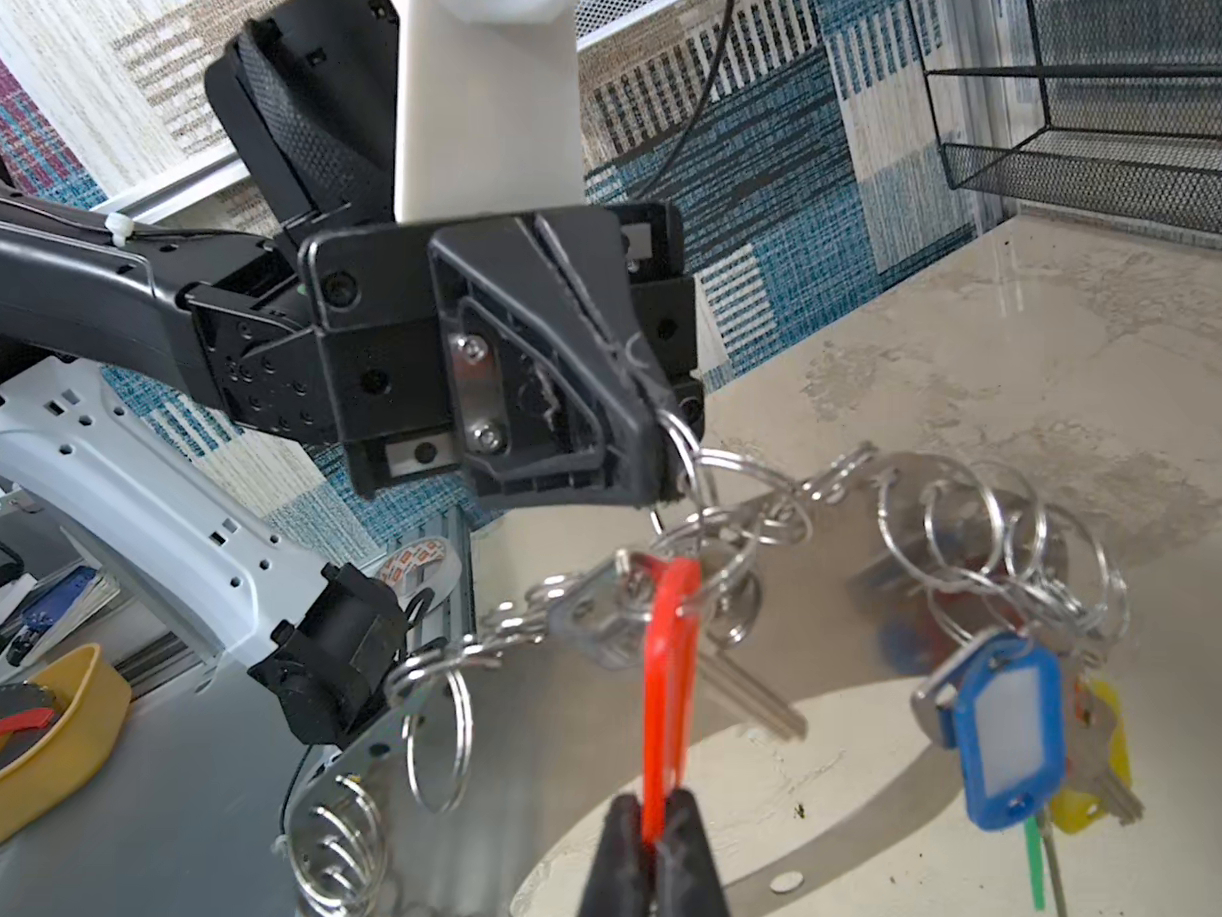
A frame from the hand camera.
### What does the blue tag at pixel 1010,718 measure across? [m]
0.020 m

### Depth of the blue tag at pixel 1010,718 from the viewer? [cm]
12.3 cm

